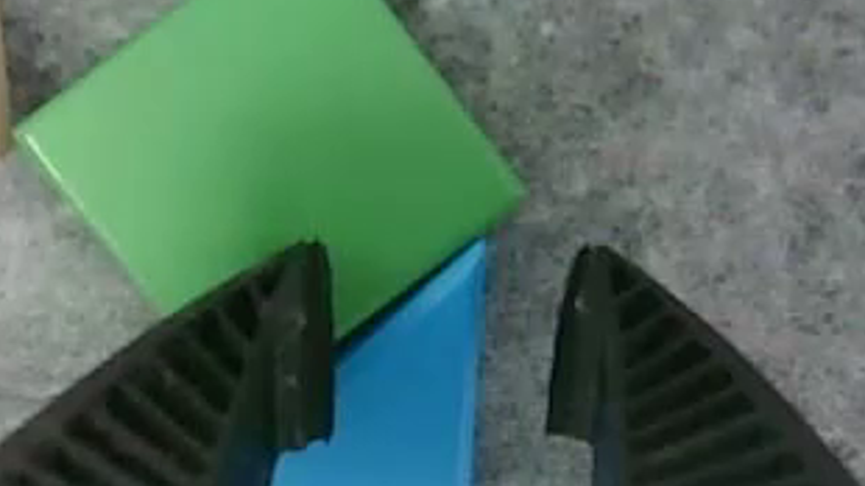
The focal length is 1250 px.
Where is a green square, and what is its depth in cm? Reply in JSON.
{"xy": [274, 115], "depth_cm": 12.0}
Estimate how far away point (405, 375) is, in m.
0.124
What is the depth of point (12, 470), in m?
0.090
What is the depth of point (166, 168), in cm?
12.0
